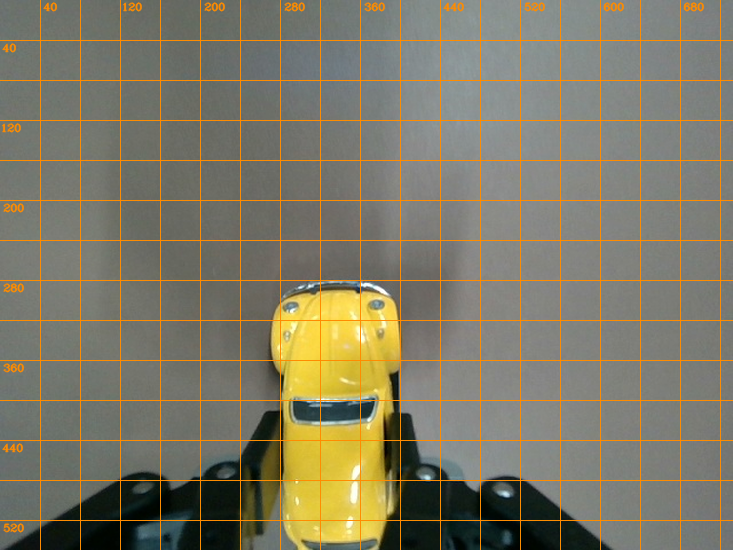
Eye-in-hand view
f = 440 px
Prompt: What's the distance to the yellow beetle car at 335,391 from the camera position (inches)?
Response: 6 inches

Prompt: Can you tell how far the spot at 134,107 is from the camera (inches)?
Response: 6 inches

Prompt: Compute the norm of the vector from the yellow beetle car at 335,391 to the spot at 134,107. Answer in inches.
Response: 5 inches

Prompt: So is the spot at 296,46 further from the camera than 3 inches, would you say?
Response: yes

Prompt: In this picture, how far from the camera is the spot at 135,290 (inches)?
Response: 7 inches

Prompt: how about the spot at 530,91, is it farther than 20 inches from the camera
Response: no

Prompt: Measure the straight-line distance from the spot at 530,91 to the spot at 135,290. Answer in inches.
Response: 7 inches

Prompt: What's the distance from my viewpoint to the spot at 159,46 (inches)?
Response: 6 inches

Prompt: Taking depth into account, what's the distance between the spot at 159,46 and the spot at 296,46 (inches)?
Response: 2 inches

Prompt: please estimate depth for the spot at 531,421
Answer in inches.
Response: 7 inches

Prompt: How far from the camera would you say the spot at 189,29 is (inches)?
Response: 6 inches

